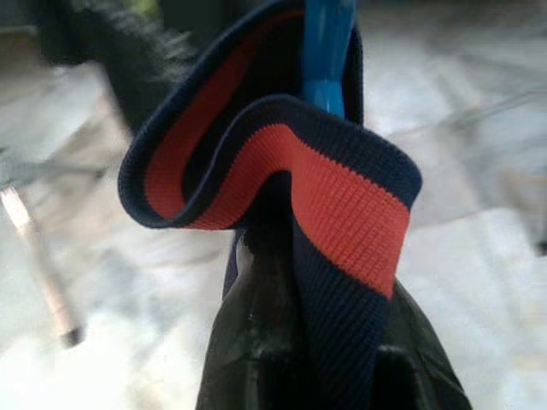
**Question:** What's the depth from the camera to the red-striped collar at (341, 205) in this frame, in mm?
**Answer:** 55 mm

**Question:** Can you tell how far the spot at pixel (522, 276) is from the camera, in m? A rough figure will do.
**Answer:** 0.81 m

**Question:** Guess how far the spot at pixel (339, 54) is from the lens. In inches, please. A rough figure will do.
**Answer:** 3 in

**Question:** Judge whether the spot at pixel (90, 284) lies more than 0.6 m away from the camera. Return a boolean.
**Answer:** true

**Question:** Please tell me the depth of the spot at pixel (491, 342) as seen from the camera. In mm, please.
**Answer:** 747 mm

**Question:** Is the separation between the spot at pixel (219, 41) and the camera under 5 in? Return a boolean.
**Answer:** true

